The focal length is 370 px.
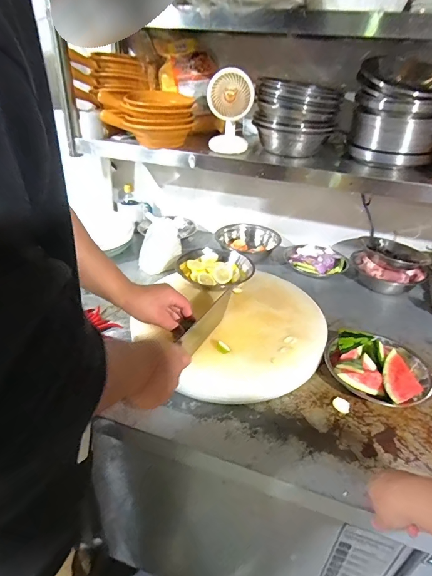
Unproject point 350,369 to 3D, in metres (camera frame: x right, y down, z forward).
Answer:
(0.253, 0.154, 0.687)

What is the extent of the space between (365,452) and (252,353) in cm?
24.9

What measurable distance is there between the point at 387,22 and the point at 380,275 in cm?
56.0

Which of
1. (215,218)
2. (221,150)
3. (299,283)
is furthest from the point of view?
(215,218)

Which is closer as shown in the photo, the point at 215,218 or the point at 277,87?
the point at 277,87

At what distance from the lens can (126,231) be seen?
120.2cm

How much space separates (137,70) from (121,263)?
49.1cm

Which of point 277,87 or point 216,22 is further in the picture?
point 277,87

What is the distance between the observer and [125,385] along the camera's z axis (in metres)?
0.44

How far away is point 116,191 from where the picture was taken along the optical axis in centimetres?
127.3

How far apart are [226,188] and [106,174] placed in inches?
15.31

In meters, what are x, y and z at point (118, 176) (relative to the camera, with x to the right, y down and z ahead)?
(-0.333, -0.381, 1.251)

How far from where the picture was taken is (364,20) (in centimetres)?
67.6

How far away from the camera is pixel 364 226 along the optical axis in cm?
111.3

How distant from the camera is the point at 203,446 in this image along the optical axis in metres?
0.59

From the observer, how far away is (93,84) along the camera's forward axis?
94.5 cm

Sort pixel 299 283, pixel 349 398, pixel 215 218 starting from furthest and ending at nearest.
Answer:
pixel 215 218
pixel 299 283
pixel 349 398

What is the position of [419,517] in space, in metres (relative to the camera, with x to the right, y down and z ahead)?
(0.225, 0.254, 0.405)

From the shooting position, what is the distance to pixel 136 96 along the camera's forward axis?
2.998 feet

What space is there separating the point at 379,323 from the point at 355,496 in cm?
53.5

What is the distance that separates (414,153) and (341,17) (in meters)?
0.32

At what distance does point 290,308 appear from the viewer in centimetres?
82.5
